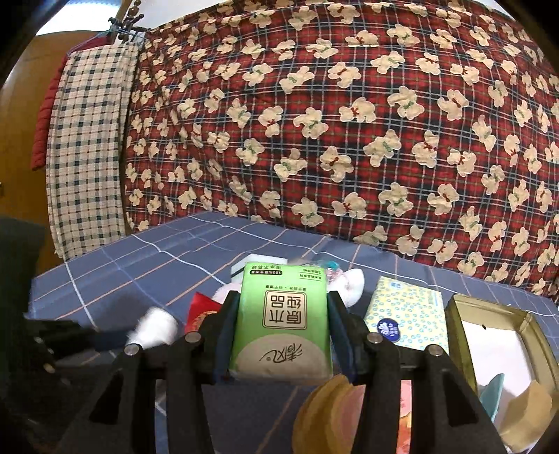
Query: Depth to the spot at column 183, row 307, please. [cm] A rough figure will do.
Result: 24cm
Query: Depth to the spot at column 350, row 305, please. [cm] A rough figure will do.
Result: 25cm
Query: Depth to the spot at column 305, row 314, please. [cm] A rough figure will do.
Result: 10cm
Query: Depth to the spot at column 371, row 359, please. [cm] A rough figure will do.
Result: 7cm
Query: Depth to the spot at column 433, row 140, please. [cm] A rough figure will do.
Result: 32cm
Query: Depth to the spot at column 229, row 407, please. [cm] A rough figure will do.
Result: 13cm
